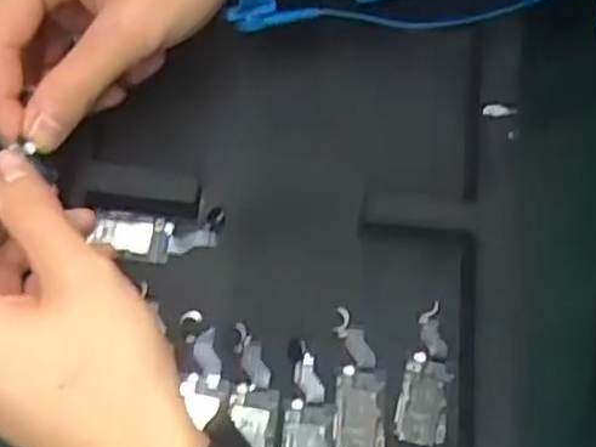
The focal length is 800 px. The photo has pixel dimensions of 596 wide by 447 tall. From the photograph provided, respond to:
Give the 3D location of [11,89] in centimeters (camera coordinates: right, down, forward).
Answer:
(-11.2, -5.2, 30.6)

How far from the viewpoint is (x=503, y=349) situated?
0.39 meters

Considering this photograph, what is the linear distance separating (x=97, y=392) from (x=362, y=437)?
14.2cm

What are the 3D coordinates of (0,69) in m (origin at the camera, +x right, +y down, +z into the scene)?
(-0.115, -0.059, 0.303)

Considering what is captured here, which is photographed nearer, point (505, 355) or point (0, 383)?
point (0, 383)

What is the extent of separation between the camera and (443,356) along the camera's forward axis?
0.37m

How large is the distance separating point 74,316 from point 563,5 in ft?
0.99

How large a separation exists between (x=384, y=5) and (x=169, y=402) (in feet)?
0.74

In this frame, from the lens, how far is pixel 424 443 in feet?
1.18

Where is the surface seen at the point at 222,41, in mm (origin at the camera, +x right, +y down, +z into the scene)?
(-35, -85, 372)

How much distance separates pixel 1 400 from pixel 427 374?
0.19 meters

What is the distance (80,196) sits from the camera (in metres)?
0.35

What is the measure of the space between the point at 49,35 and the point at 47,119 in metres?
0.06

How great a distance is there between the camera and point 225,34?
0.37 metres

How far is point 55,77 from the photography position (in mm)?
313

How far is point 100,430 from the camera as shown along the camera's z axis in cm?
25.9

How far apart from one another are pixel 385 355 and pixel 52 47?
0.662ft

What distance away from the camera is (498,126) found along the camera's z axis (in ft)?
1.27

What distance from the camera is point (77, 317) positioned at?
0.863 ft
